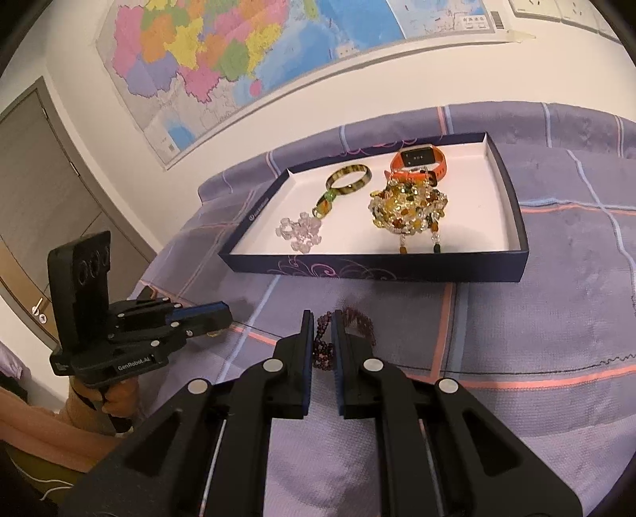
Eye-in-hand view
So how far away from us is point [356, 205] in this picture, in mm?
267 mm
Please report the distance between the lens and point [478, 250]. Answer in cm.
15.9 cm
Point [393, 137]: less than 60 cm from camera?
yes
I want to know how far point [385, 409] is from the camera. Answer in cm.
5.5 cm
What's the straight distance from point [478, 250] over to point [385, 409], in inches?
6.1 in
